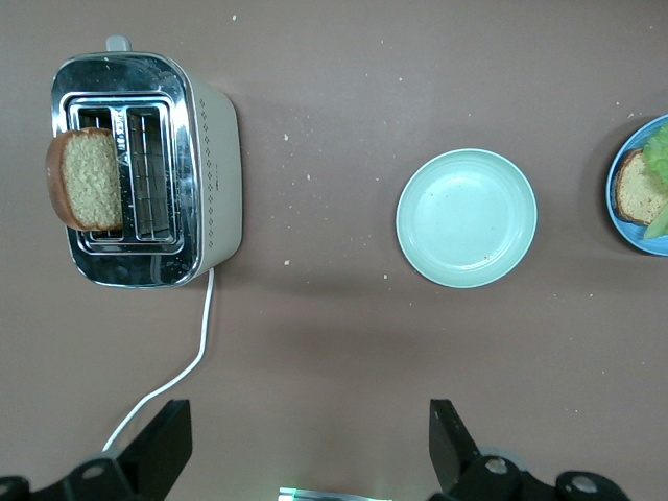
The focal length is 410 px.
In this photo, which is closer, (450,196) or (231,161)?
(231,161)

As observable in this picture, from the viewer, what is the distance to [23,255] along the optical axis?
25.27 inches

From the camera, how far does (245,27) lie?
0.564 metres

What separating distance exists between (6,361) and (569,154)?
0.953 m

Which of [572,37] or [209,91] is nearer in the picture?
[209,91]

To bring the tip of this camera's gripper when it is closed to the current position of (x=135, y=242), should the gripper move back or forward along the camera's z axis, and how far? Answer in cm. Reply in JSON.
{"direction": "forward", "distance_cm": 27.4}

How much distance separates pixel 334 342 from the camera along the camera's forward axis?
642 millimetres

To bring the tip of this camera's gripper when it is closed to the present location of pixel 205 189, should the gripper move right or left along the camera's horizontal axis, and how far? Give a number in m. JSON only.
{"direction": "left", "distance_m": 0.135}

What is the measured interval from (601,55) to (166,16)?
608mm

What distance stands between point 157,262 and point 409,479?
54.7cm

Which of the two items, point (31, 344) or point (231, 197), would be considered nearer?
point (231, 197)

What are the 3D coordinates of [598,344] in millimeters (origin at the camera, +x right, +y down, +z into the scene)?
(405, 140, 622)

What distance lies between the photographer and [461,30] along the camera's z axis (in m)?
0.552

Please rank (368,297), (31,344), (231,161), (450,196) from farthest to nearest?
(31,344) > (368,297) > (450,196) > (231,161)

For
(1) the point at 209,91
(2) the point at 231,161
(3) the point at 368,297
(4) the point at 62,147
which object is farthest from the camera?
(3) the point at 368,297

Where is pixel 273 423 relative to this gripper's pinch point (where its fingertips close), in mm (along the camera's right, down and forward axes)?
(-96, 219, 510)

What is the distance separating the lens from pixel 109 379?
26.52 inches

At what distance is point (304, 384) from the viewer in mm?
658

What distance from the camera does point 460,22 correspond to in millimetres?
551

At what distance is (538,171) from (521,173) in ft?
0.141

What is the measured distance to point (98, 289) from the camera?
25.41 inches

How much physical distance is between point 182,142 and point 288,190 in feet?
0.673

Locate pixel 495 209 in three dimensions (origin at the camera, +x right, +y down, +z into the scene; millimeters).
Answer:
(229, -66, 586)

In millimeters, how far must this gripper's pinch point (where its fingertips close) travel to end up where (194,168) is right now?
332

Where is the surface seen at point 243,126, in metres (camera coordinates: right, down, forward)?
(-0.137, -0.187, 0.588)

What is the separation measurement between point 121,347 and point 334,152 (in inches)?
18.42

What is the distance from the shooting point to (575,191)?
58.4 cm
